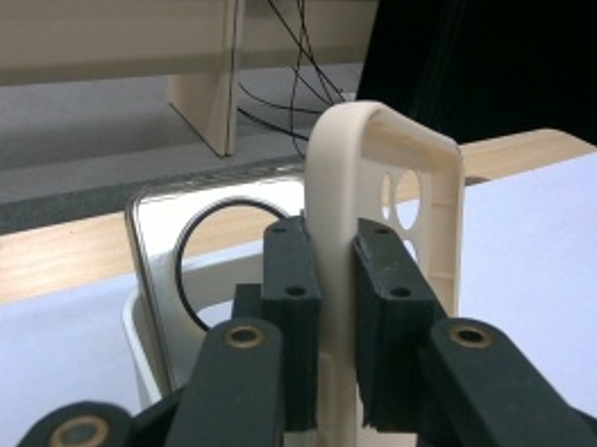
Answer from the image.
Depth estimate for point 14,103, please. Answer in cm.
197.9cm
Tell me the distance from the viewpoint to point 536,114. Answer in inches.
49.9in
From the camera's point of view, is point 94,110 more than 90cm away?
Yes
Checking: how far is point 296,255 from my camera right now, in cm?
9.3cm
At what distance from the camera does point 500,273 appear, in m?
0.361m
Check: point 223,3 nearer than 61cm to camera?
No
